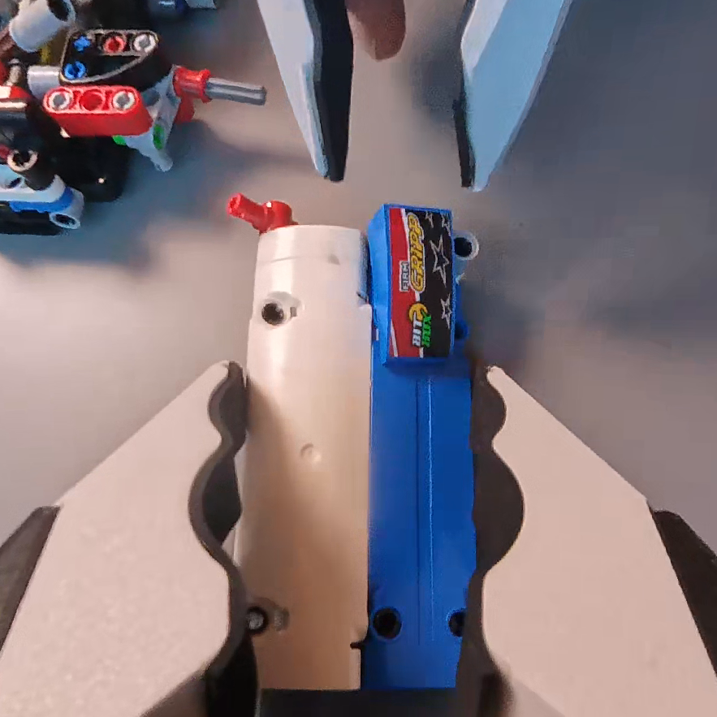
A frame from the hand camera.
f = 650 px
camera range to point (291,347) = 14 centimeters
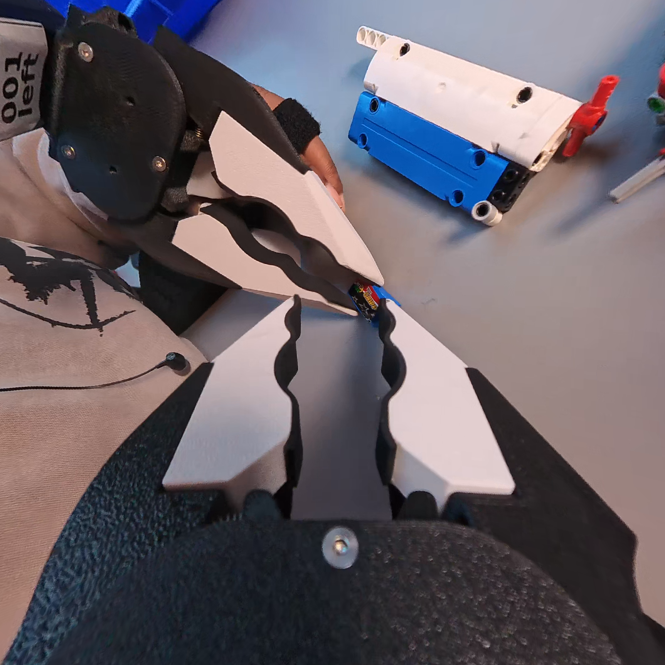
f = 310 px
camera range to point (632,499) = 10 centimeters
